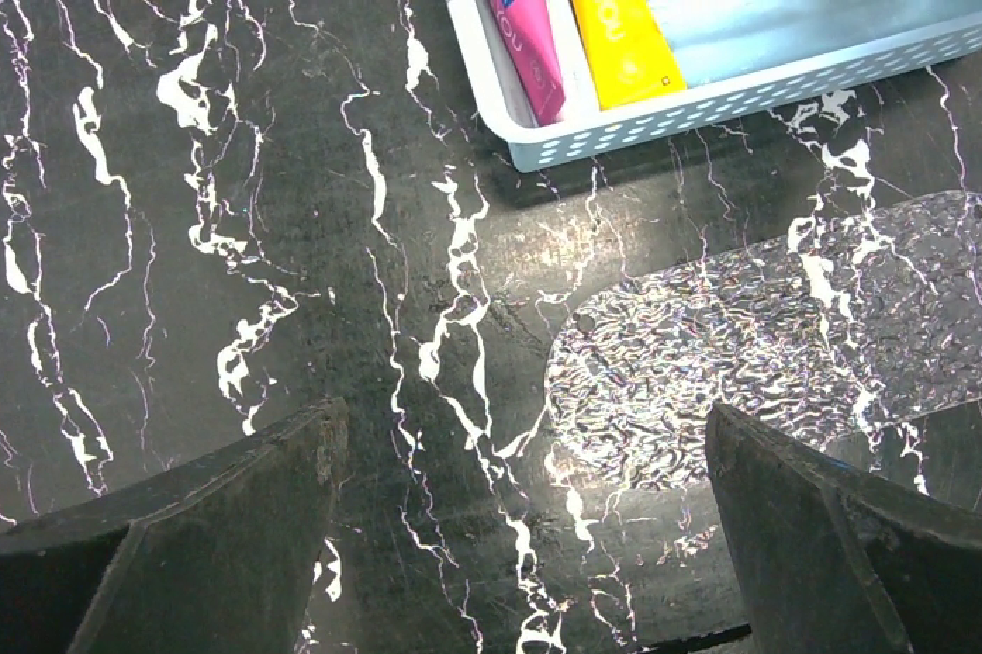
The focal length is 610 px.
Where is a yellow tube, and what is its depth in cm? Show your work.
Pixel: (633, 63)
Endpoints: (588, 56), (662, 36)
Size in pixels = √((662 - 588)² + (56 - 36)²) = 77 px
Actual size ≈ 3.9 cm
Depth = focal length × actual size / size in pixels = 610 × 3.9 / 77 = 30.9 cm
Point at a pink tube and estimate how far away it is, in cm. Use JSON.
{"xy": [542, 69], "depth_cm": 29.5}
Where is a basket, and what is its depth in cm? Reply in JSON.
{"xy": [898, 48], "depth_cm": 25.6}
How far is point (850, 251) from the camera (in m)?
0.34
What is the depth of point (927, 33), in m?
0.26
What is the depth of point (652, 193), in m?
0.33
